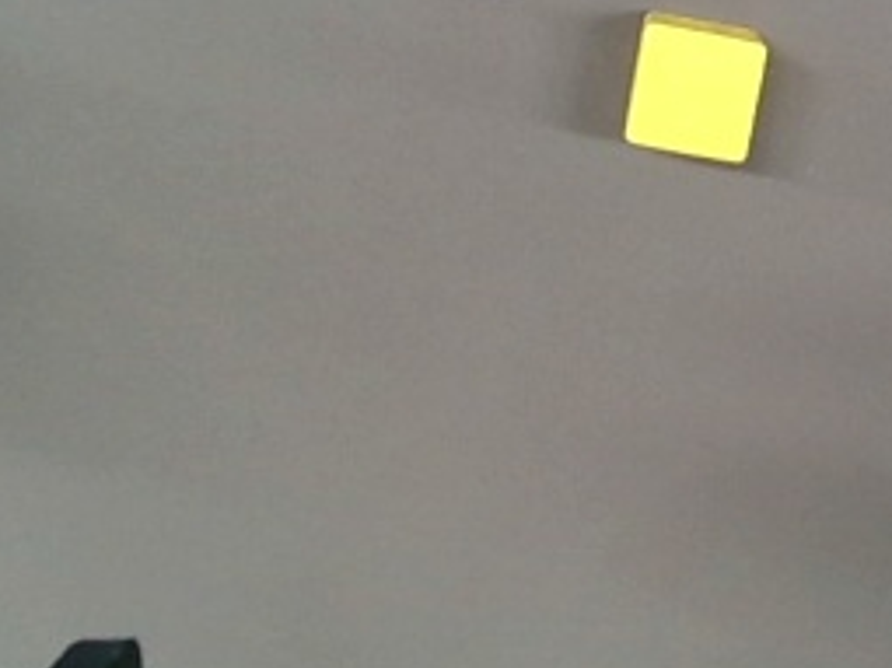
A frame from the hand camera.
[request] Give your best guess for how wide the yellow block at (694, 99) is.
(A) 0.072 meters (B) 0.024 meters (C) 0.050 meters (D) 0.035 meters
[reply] C
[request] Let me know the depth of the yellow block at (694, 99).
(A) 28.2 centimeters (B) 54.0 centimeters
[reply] B
